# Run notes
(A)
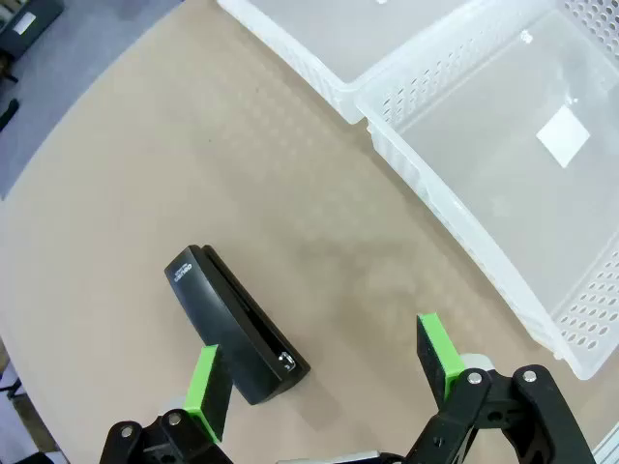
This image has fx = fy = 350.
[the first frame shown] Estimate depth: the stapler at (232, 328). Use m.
0.203 meters
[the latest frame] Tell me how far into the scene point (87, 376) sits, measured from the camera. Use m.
0.265 meters
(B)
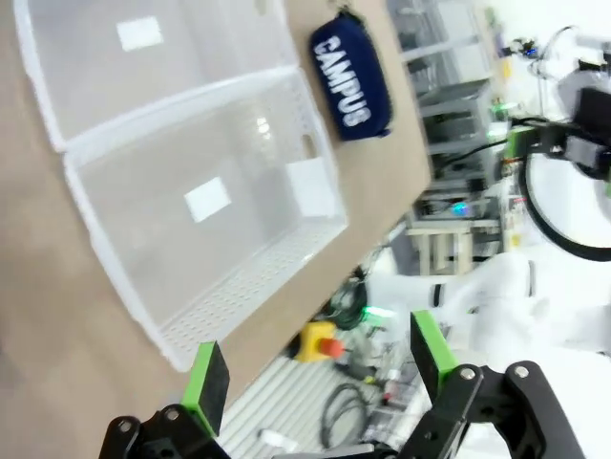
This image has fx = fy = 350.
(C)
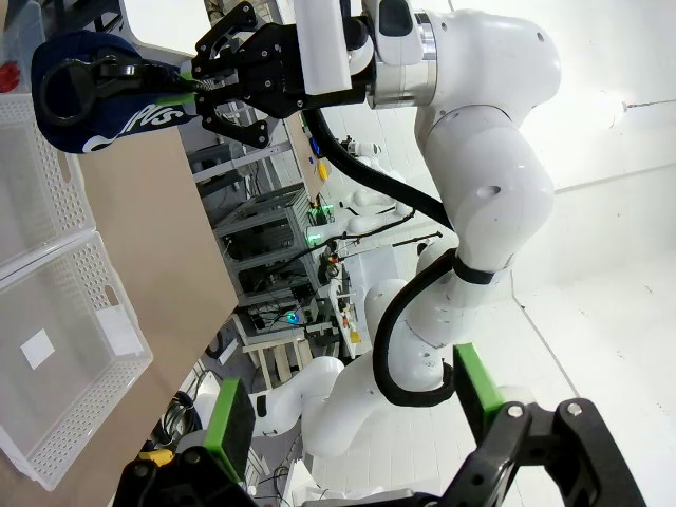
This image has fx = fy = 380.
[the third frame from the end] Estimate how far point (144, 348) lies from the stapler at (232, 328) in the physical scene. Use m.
0.113 meters
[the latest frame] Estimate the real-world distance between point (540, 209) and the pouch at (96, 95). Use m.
0.333 meters
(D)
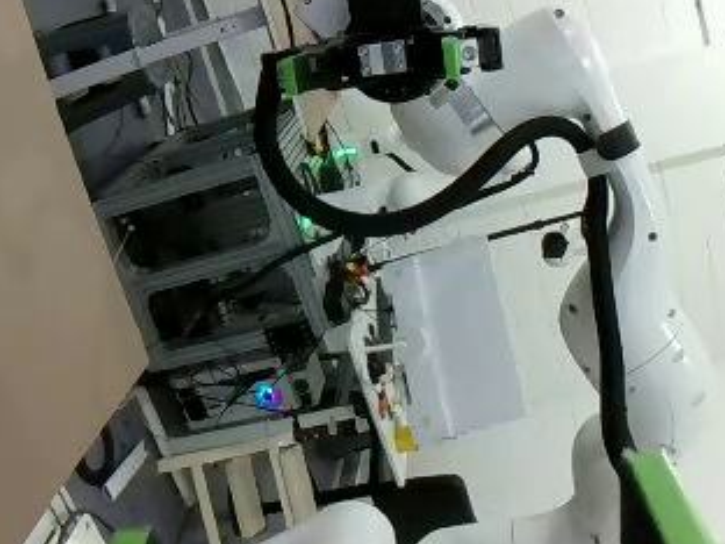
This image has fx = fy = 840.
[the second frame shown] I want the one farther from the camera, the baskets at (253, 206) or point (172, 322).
the baskets at (253, 206)
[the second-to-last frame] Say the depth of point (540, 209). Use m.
0.280 meters
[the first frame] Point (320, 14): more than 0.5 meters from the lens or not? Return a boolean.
false
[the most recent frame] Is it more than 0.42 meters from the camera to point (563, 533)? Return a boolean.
true
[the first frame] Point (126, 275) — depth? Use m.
0.269 meters
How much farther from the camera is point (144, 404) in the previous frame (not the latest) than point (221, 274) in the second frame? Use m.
0.166 meters
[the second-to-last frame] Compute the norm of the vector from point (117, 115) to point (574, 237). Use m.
4.968 meters
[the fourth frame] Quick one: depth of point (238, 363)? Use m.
2.745 meters
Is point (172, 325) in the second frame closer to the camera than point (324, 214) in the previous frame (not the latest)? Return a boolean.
true
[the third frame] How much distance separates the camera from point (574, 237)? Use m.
4.132 meters
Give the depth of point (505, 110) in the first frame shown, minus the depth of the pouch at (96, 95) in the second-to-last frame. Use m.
0.045 meters
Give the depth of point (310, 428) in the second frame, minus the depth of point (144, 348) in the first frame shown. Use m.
0.471 meters
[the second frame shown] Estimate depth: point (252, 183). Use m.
0.431 meters
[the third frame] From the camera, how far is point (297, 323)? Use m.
2.787 meters
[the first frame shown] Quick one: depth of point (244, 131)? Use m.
0.267 meters
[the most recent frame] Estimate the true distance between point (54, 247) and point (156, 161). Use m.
1.702 meters
